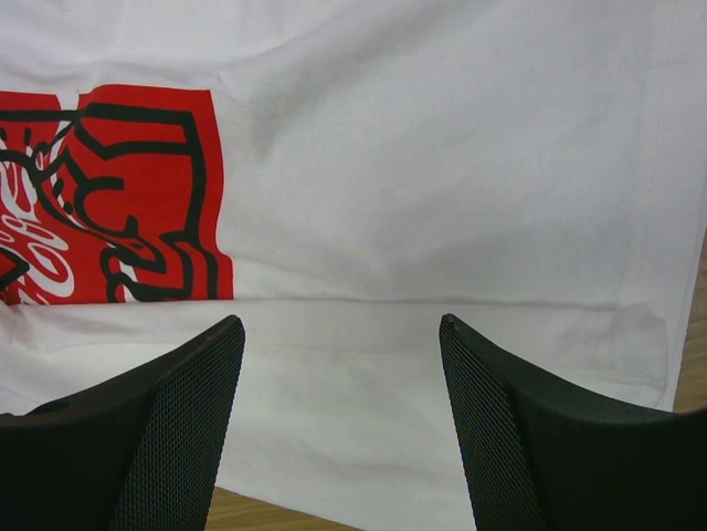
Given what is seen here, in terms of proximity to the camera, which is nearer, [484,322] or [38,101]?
[484,322]

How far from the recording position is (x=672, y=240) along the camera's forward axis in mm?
179

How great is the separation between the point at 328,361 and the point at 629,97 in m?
0.184

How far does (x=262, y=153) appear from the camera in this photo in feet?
0.737

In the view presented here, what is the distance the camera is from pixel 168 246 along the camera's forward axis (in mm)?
247

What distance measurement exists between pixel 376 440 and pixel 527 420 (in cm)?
17.9

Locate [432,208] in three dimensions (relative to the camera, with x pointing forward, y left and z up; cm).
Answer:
(20.5, -3.6, 2.8)

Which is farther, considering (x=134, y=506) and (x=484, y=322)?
(x=484, y=322)

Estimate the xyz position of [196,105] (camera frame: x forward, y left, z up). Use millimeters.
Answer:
(212, 79, 80)

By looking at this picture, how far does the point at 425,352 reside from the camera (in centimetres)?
22.0

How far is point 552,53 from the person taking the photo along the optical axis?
178mm

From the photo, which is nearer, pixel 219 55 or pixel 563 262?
pixel 563 262

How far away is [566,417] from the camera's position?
0.207 feet

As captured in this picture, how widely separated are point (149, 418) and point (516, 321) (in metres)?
0.167

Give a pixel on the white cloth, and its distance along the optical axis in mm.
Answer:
(442, 200), 203 mm

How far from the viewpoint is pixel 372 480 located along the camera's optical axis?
24.0cm

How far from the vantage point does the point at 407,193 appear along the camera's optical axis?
0.679ft

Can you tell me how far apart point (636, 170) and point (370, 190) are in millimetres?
114
